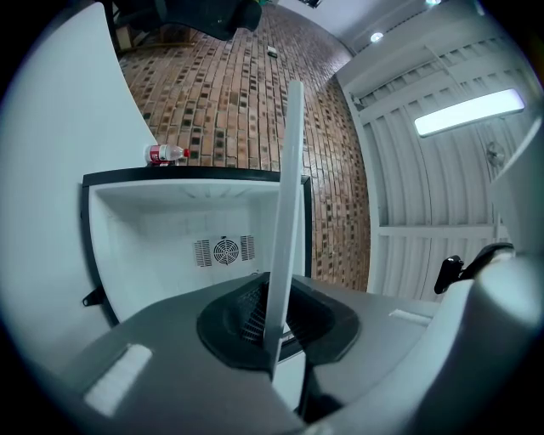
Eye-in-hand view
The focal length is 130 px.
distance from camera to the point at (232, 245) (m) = 0.40
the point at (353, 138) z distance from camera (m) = 1.11
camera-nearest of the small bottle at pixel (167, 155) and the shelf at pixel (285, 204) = shelf
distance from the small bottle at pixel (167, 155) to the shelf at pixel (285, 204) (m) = 0.54
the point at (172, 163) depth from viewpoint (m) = 0.41
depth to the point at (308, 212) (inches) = 11
